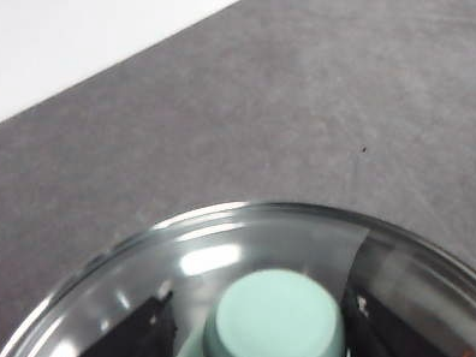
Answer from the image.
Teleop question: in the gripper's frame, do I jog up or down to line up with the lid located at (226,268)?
Down.
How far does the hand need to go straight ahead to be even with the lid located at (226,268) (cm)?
6.7cm.
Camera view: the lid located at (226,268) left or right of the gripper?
Left.
